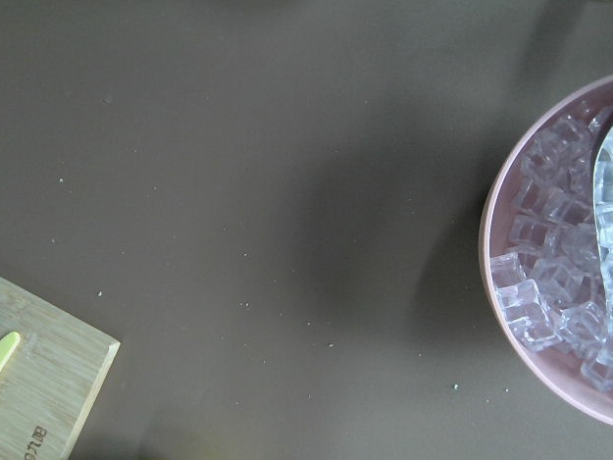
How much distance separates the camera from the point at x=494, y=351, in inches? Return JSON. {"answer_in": 13.3}
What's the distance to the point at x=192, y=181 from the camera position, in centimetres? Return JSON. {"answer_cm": 36.6}
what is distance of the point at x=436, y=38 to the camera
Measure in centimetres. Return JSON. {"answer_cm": 34.9}
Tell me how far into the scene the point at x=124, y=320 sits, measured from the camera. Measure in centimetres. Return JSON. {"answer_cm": 37.0}
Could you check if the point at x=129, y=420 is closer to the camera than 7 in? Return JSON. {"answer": false}
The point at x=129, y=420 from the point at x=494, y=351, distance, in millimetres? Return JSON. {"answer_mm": 292}
